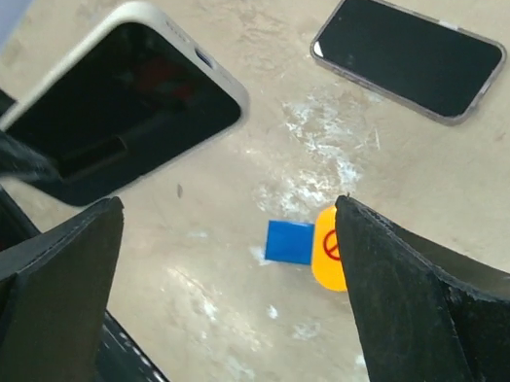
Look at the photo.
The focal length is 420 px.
> is the gripper right of the phone @ (127, 104)
Answer in JSON.
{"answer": true}
> With 10 cm more along my pointing direction, would I still be short of the phone @ (127, 104)? Answer in JSON.
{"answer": false}
